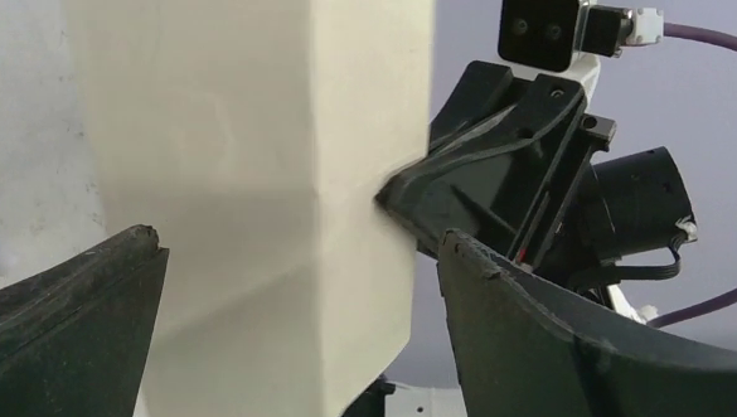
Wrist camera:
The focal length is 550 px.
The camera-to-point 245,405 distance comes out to 7.7 inches.
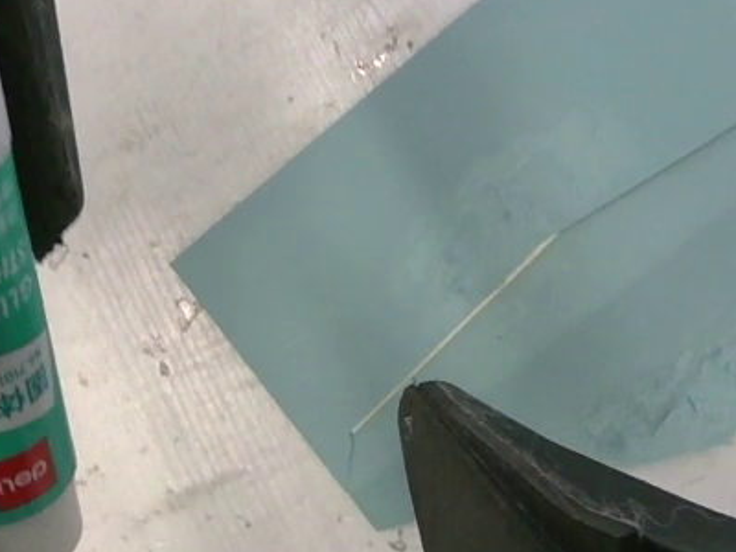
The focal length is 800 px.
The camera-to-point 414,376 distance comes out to 11.7 inches.
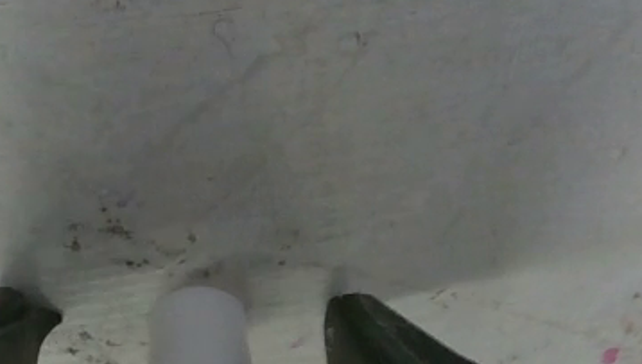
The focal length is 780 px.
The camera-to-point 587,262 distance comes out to 6.4 inches.
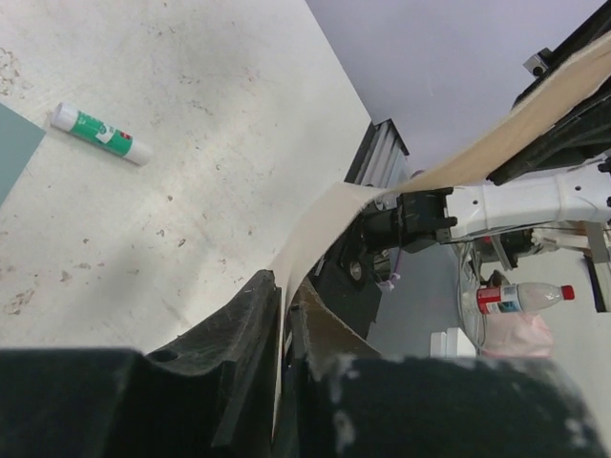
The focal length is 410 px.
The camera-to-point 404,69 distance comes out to 30.6 inches.
